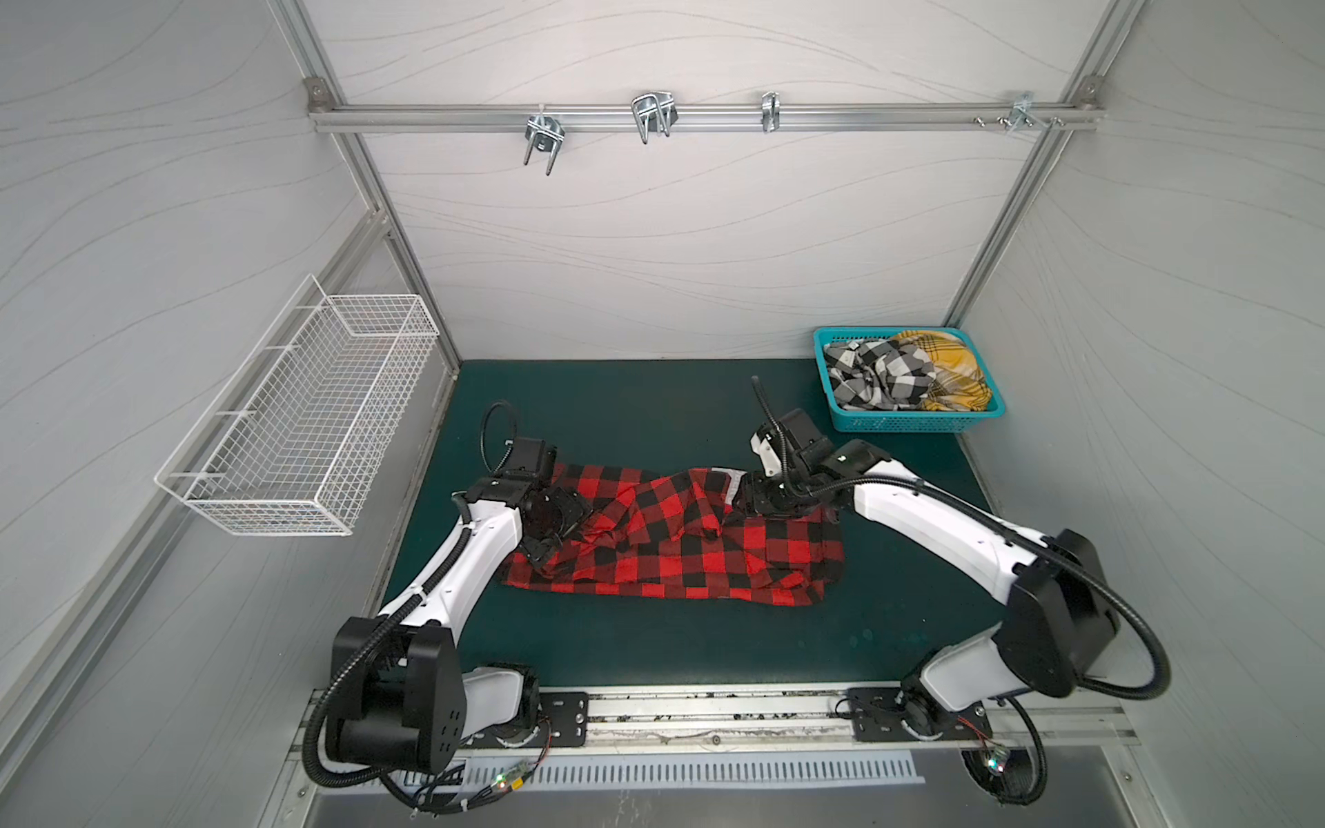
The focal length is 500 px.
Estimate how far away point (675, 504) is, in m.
0.954
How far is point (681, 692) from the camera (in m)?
0.782
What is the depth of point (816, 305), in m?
1.176
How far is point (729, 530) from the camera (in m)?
0.944
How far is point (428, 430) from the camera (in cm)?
117.2
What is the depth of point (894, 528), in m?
0.572
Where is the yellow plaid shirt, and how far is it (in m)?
(958, 383), 1.053 m
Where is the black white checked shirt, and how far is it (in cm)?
(867, 374), 111.6 cm
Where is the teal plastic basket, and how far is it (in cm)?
(904, 380), 106.6 cm
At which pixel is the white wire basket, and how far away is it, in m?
(297, 441), 0.697 m
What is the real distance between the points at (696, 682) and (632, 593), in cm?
17.2
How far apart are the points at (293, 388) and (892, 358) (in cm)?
107.6
